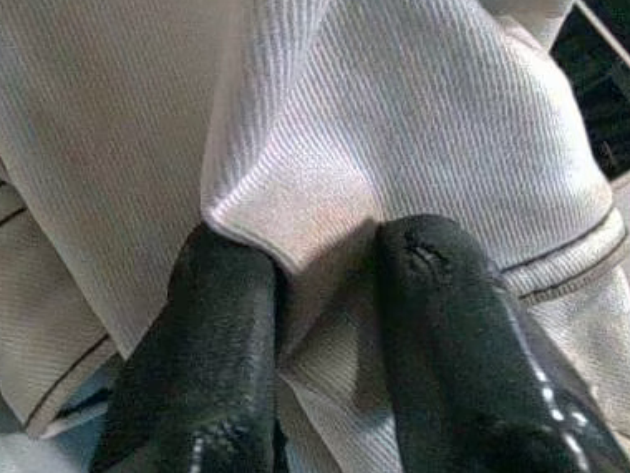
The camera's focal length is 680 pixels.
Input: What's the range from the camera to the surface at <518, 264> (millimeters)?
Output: 113 millimeters
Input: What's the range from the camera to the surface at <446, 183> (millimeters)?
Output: 104 millimeters
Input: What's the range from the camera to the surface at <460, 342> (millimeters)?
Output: 69 millimeters
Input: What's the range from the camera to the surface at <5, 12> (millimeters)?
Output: 92 millimeters
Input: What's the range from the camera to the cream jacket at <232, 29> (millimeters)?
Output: 75 millimeters
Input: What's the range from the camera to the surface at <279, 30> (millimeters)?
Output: 73 millimeters
